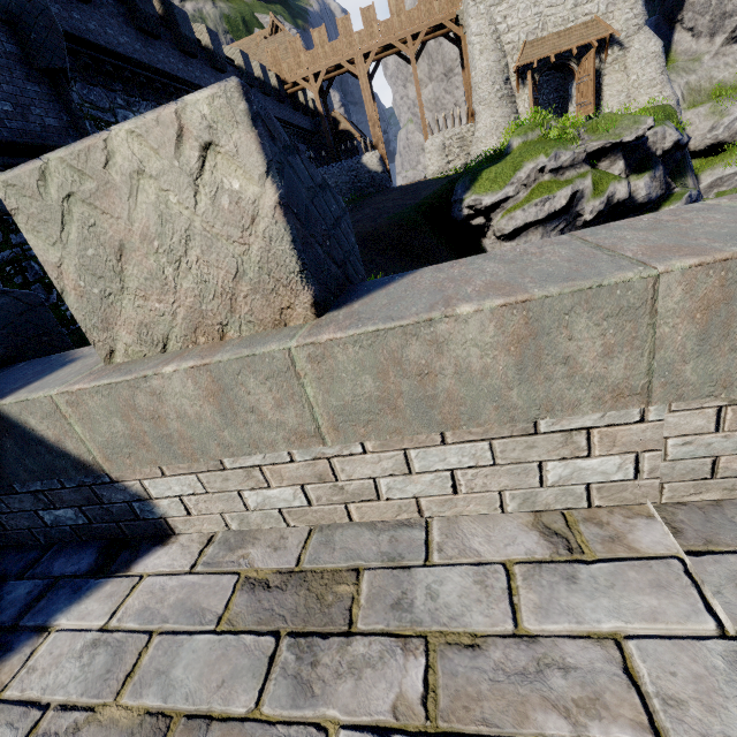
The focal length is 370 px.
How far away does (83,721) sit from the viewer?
146cm

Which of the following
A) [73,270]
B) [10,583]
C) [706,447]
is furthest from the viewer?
[10,583]

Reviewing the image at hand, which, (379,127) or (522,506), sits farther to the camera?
(379,127)

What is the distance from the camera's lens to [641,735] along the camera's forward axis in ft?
3.37

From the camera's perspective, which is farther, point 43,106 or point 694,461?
point 43,106

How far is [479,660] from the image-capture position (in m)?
1.29

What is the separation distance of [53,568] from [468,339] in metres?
2.83

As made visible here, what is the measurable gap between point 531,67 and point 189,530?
33.4 metres

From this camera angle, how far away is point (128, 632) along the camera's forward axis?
1729 millimetres

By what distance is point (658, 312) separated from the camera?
1261 millimetres

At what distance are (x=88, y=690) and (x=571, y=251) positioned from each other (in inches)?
111

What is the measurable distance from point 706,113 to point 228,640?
127ft

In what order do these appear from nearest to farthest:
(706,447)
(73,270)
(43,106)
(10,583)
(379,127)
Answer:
(706,447)
(73,270)
(10,583)
(43,106)
(379,127)

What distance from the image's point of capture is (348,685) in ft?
4.30

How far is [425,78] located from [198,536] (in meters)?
75.3

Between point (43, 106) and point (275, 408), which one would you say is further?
point (43, 106)

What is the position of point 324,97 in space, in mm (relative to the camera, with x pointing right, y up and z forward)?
(-3888, 23780, 32312)

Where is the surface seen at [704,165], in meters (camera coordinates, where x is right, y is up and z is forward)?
(23.24, 14.07, 25.52)

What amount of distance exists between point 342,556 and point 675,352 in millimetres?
1621

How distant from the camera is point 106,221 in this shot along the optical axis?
1.70m

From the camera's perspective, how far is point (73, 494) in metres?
2.23

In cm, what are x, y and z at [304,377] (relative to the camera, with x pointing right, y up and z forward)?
(-28, -4, 159)

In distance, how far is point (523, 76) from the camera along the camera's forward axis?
2520 centimetres
